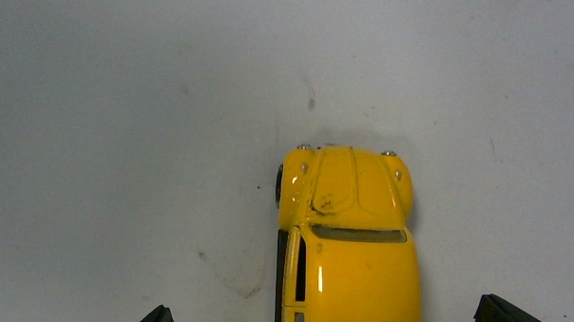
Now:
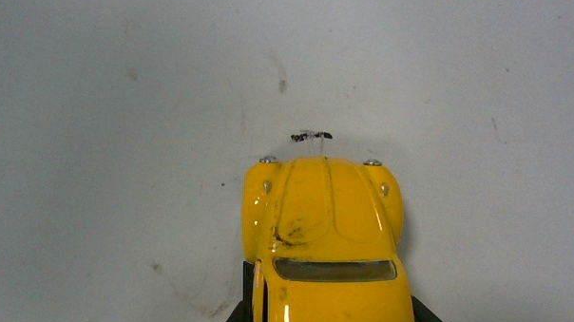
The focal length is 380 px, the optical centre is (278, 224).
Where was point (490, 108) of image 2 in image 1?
[490, 130]
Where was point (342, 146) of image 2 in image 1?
hidden
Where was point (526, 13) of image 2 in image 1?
[525, 48]
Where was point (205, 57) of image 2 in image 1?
[246, 76]
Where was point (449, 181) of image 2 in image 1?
[451, 192]
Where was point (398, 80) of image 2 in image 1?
[411, 102]
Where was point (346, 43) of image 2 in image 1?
[367, 68]
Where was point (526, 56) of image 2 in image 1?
[524, 86]
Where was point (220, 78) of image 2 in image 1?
[259, 95]
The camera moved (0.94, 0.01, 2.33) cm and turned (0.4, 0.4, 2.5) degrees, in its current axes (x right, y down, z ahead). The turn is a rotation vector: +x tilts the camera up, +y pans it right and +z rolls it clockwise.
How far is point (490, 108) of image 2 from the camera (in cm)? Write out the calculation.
Same point in image 1: (490, 130)
Lens distortion: small
Corrected for the turn = (490, 130) rotated by (-0.4, -0.4, -2.5) degrees = (482, 124)
Shift in y = 124 - 108 = 16 px
Pixels from centre = 124 - 224 = -100 px
Depth = (focal length · move down - pixels from centre · move ahead) / shift = (380 · 0.01 - (-100) · 2.33) / 16 = (3.8 - (-233)) / 16 = 236.8 / 16 = 14.8 cm
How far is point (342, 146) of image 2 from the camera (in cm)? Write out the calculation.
Same point in image 1: hidden, so can't triangulate
Depth by eye ≈ 13.6 cm
